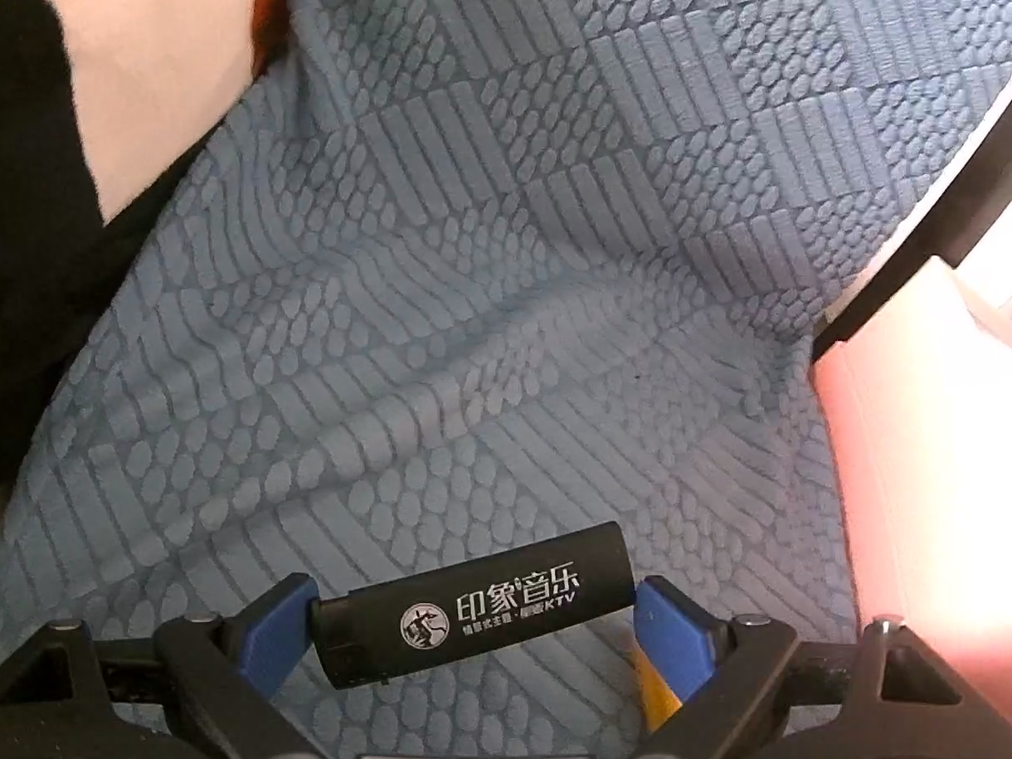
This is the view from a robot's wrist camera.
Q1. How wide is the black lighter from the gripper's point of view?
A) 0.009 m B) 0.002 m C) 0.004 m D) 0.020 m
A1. D) 0.020 m

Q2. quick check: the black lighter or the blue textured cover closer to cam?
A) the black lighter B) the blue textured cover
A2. A) the black lighter

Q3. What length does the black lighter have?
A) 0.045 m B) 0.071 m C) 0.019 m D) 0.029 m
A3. B) 0.071 m

